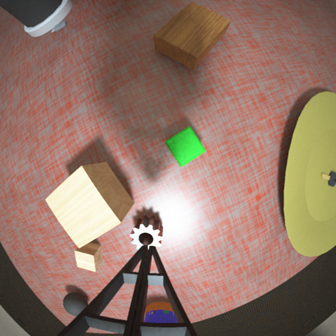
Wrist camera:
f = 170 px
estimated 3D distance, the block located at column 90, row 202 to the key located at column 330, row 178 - 0.287 m
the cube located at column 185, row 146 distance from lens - 0.134 m
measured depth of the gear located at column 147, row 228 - 0.142 m
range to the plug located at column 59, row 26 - 0.138 m
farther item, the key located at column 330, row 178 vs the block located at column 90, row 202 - the key
